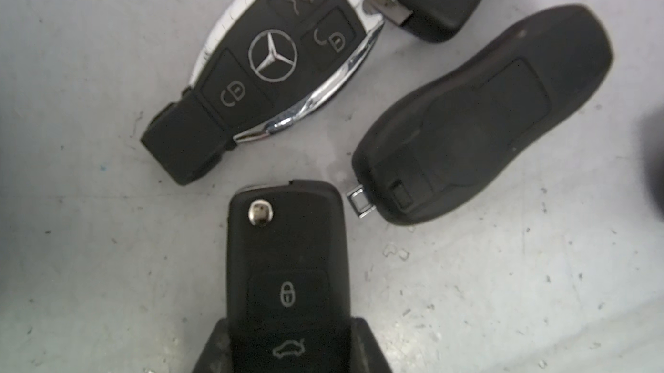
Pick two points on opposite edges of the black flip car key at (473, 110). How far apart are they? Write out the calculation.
Real size ≈ 2.7 cm
Opposite edges: (449, 73), (508, 163)
Size in pixels = √((508 − 449)² + (163 − 73)²) = 108 px
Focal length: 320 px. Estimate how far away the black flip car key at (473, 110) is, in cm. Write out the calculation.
Distance from the camera = focal length × real size ÷ size in pixels = 320 × 2.7 ÷ 108 = 8.0 cm
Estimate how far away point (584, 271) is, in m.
0.107
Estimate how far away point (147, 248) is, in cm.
9.4
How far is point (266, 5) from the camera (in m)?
0.081
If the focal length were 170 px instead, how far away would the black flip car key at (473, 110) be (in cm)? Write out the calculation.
Distance from the camera = focal length × real size ÷ size in pixels = 170 × 2.7 ÷ 108 = 4.3 cm
